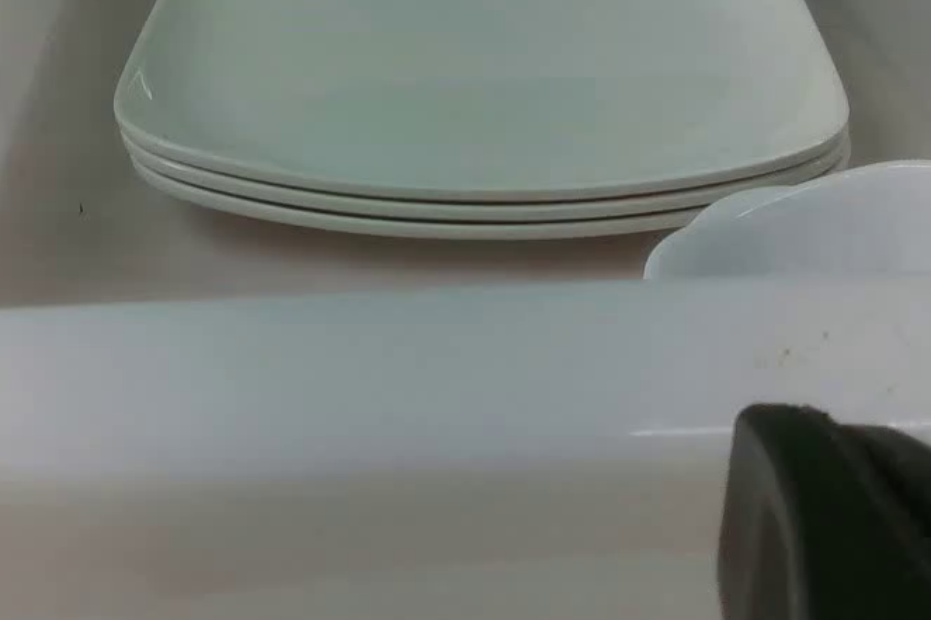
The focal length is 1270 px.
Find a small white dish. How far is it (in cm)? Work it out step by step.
Position in the image: (520, 45)
Opposite edges: (137, 46), (819, 36)
Apparent size = sqrt((819 - 137)^2 + (46 - 36)^2) = 682 px
Real size: about 23.5 cm
Depth = focal length * real size / apparent size = 1270 * 23.5 / 682 = 43.8 cm
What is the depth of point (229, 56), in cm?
45.6
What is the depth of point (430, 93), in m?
0.441
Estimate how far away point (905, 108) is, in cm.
45.2
